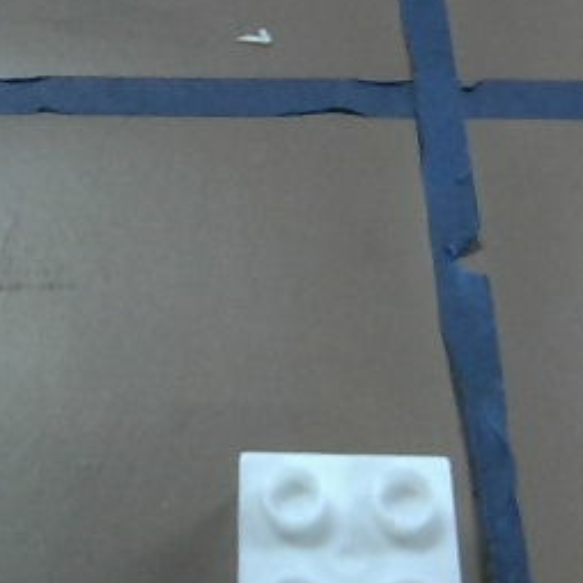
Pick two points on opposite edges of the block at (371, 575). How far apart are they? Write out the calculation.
Actual size ≈ 3.1 cm
Edges: (240, 574), (460, 577)
Size in the image = √((460 − 240)² + (577 − 574)²) = 220 px
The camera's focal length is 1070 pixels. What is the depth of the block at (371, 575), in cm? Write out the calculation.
Depth = focal length × actual size ÷ size in the image = 1070 × 3.1 ÷ 220 = 15.1 cm
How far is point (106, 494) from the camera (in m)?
0.179
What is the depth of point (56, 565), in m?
0.173
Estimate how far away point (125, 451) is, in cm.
18.3
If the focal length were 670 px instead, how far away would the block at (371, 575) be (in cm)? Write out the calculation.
Depth = focal length × actual size ÷ size in the image = 670 × 3.1 ÷ 220 = 9.4 cm
